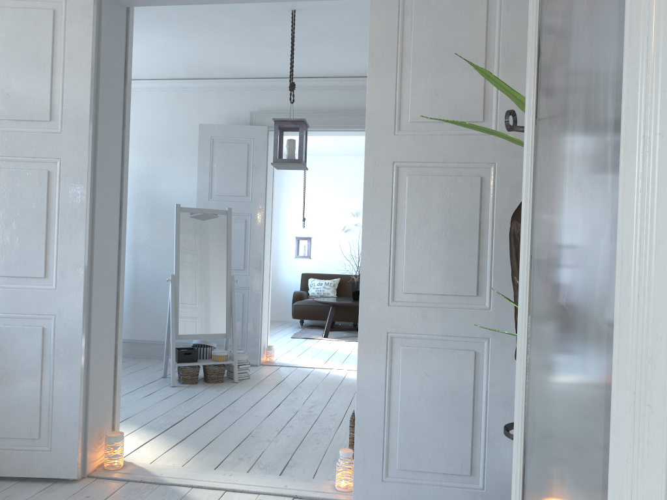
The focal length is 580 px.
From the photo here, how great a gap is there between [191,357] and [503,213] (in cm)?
321

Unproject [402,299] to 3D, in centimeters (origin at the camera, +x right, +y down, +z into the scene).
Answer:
(29, 16, 243)

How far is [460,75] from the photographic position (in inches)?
94.0

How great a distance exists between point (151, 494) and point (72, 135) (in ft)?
5.44

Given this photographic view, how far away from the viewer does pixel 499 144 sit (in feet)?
7.75

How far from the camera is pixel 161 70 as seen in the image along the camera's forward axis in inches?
217

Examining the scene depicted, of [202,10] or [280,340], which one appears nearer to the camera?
[202,10]

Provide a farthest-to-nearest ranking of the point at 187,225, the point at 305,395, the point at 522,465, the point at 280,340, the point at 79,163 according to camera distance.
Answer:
the point at 280,340
the point at 187,225
the point at 305,395
the point at 79,163
the point at 522,465

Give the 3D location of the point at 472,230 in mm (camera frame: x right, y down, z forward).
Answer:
(572, -125, 2376)

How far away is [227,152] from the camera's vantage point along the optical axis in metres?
5.62

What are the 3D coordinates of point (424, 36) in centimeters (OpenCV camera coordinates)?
(38, -93, 241)

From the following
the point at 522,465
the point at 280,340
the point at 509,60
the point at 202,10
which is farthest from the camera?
the point at 280,340

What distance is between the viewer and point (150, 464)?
289 cm

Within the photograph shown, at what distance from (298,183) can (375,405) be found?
7584 millimetres

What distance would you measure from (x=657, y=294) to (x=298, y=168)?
3.82 m

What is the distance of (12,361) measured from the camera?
2642mm

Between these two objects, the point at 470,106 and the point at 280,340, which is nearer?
the point at 470,106

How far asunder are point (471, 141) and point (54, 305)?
199cm

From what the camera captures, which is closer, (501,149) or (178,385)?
(501,149)

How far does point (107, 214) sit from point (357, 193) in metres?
6.98

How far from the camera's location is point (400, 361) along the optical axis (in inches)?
95.2

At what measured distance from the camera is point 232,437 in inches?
134

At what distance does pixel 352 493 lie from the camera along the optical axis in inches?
96.3
